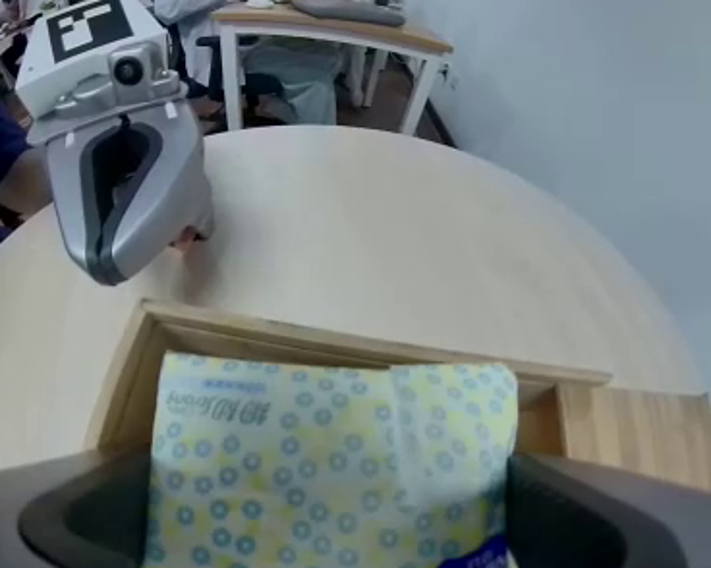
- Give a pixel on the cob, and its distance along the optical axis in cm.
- No cob in this image
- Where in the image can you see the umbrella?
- Not in frame
